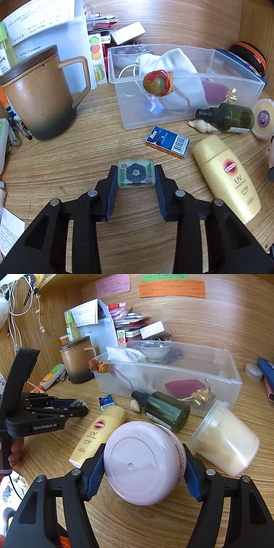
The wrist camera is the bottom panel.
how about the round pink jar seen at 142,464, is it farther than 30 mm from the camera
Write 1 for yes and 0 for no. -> 1
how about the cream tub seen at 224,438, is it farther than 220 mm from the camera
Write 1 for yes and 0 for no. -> 0
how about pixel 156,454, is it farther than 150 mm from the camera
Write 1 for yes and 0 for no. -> 0
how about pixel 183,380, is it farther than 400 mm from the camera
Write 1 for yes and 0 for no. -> 0
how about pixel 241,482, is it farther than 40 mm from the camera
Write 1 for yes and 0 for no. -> 1
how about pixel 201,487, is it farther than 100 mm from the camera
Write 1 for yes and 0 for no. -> 0
